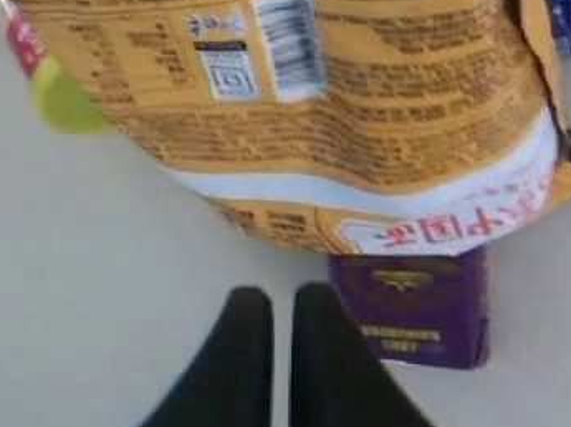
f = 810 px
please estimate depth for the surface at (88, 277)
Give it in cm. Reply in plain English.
The range from the camera to the surface at (88, 277) is 35.9 centimeters.
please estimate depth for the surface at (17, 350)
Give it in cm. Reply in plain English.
The range from the camera to the surface at (17, 350) is 37.0 centimeters.
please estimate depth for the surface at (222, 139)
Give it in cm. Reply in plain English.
The range from the camera to the surface at (222, 139) is 24.5 centimeters.
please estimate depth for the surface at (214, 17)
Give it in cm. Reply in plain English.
The range from the camera to the surface at (214, 17) is 21.1 centimeters.
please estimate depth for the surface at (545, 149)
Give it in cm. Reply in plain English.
The range from the camera to the surface at (545, 149) is 21.5 centimeters.
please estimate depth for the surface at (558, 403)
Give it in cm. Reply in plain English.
The range from the camera to the surface at (558, 403) is 28.6 centimeters.
